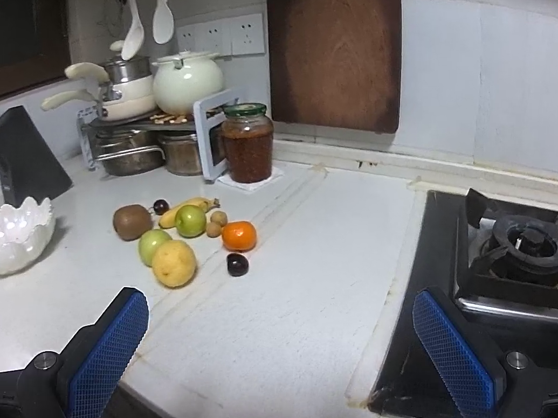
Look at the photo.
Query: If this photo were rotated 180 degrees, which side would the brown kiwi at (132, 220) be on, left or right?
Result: right
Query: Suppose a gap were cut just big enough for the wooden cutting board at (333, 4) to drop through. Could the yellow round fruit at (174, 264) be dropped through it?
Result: yes
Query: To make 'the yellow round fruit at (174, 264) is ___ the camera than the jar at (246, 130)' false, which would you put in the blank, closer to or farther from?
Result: farther from
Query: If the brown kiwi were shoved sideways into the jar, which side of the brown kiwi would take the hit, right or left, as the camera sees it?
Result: right
